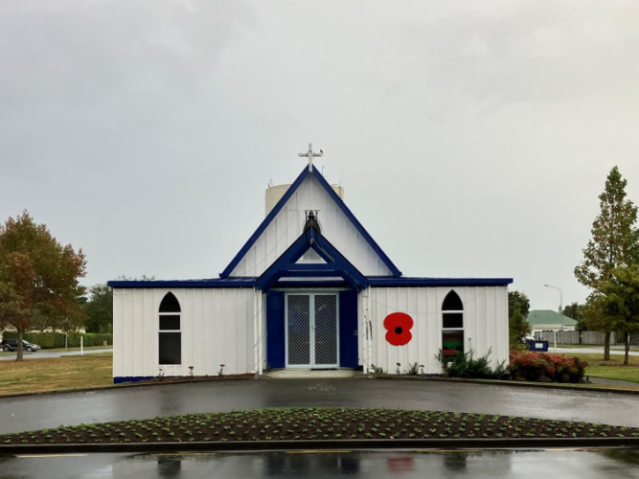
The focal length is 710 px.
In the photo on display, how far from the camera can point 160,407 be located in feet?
52.1

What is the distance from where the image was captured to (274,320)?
23800 mm

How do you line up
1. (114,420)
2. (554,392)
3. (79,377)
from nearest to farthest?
(114,420)
(554,392)
(79,377)

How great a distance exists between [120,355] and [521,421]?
14.2 metres

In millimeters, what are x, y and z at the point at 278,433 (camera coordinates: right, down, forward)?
(-701, 3305, 12024)

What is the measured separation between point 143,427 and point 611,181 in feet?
113

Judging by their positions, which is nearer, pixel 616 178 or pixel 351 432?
pixel 351 432

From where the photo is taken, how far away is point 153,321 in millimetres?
23127

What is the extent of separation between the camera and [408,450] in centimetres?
1127

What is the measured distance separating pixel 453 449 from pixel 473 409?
155 inches

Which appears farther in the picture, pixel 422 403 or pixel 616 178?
pixel 616 178

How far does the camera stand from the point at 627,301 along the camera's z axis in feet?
111

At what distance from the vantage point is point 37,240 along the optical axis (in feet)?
158

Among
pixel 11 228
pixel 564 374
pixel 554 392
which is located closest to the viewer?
pixel 554 392

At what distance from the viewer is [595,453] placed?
36.1 ft

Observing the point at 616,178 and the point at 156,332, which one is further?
the point at 616,178

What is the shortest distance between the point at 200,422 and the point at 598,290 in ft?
99.4

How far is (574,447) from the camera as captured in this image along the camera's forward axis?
11515mm

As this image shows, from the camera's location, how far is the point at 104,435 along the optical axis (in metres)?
12.2

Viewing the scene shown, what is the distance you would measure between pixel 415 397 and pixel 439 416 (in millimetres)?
3516

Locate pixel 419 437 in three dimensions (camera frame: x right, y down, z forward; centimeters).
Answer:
(167, 331, 1177)

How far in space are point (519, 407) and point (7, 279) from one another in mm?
37882

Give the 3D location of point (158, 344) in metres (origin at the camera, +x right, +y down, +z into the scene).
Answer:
(-5.26, 3.43, 23.12)
